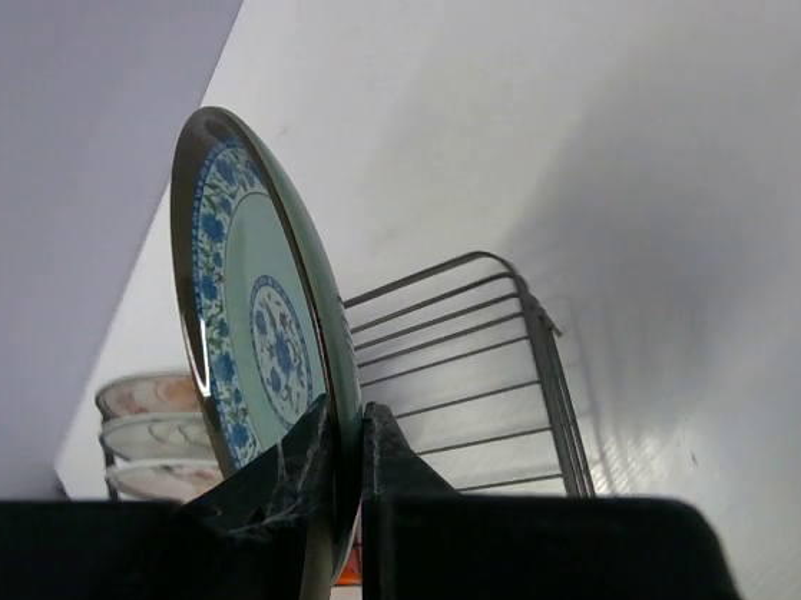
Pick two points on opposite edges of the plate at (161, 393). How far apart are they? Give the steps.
Physical span ~ 2.8 cm
Edge pixels: (145, 373), (149, 413)
Apparent span = sqrt((149 - 145)**2 + (413 - 373)**2) = 40 px
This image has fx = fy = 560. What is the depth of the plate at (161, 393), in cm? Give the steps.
Distance = focal length * physical span / apparent span = 560 * 2.8 / 40 = 39.2 cm
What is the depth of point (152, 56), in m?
0.56
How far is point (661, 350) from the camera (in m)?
0.33
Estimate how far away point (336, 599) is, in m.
0.05
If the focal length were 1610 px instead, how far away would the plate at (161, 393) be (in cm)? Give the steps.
Distance = focal length * physical span / apparent span = 1610 * 2.8 / 40 = 112.7 cm
